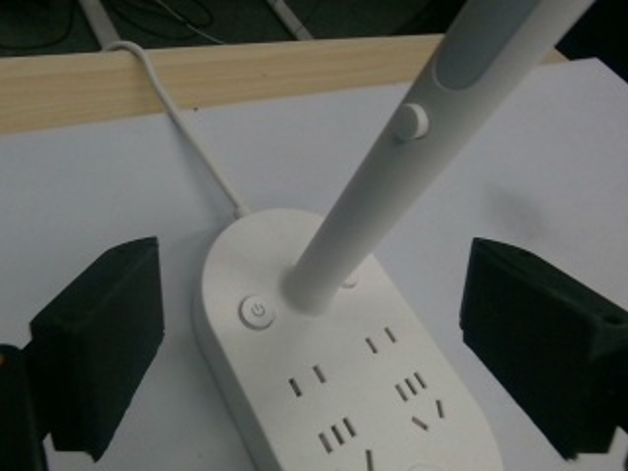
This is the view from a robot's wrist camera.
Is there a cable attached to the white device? Yes, a white one.
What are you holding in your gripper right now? Nothing, the gripper is open.
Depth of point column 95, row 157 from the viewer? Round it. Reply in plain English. The depth is 24 cm.
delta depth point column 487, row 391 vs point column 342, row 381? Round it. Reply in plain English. My estimate is 6 cm.
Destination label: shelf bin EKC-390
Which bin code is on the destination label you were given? EKC-390
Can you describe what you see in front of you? I see a white power strip base with several outlet slots, a round power button and a slanted white post rising from it. It sits on a pale surface next to a strip of light wood, with a white cable running off toward the back. Two dark gripper fingers are visible at the left and right.
